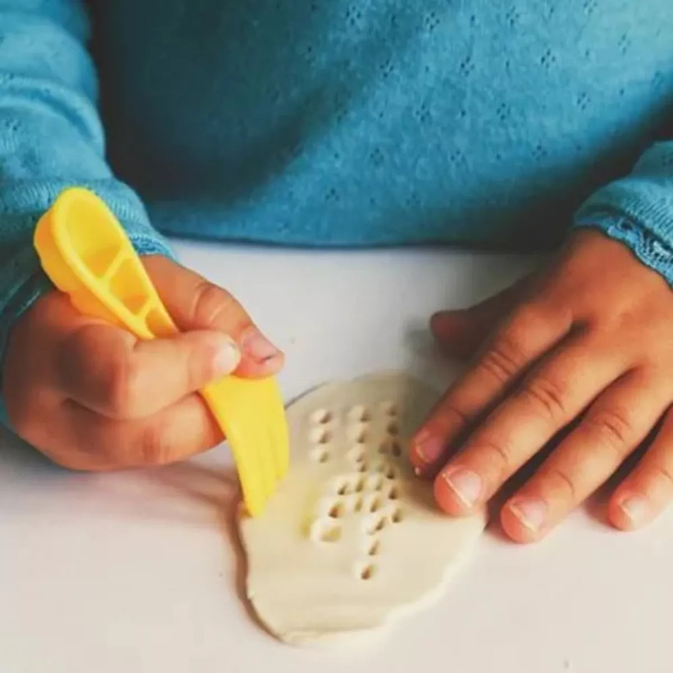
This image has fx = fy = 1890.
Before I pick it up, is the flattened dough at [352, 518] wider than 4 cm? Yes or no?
Yes.
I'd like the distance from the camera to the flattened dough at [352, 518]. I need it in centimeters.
51.3 cm.
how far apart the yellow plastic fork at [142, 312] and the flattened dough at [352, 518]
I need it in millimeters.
80 mm.
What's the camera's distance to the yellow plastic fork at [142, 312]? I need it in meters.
0.513 m.
